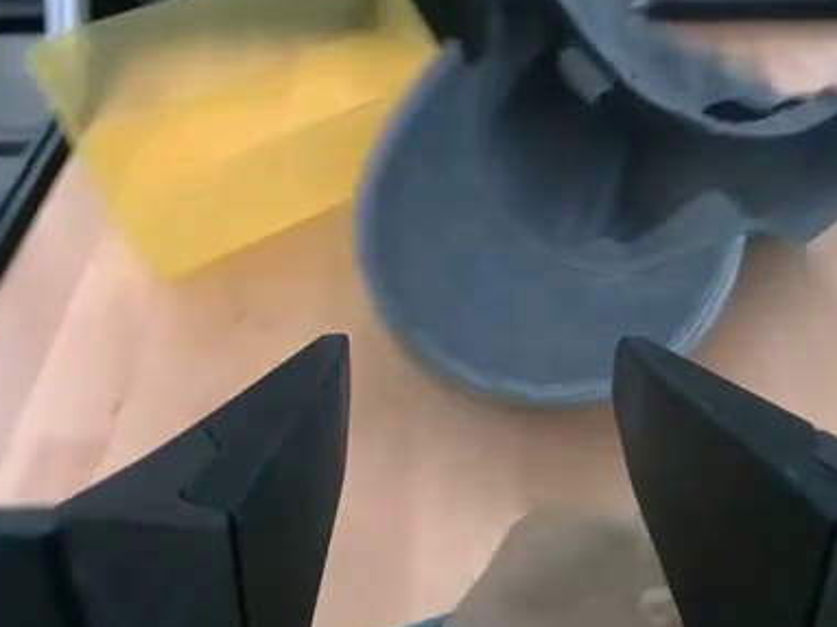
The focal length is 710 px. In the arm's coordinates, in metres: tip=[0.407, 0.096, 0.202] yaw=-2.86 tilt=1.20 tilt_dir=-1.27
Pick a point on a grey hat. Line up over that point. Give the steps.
Grey hat: pixel (586, 197)
Going straight down, the gripper lands at: (481, 612)
Offset right in the picture ≈ 0.072 m
Offset up in the picture ≈ 0.239 m
Picture right, in the arm's axes = (cos(yaw), sin(yaw)) = (cos(-2.86), sin(-2.86)) = (-0.961, -0.278)
Picture up, in the arm's axes = (-sin(yaw), cos(yaw)) = (0.278, -0.961)
Move = offset right · picture right + offset up · picture up = 0.072 · (-0.961, -0.278) + 0.239 · (0.278, -0.961) = (-0.003, -0.250) m
Goal = tip + move = (0.407, 0.096) + (-0.003, -0.250) = (0.404, -0.154) m
Distance to move = √((-0.003)² + (-0.250)²) = 0.250 m
Lined up before moving (within 0.02 m)? 0.250 ≥ 0.02, so no
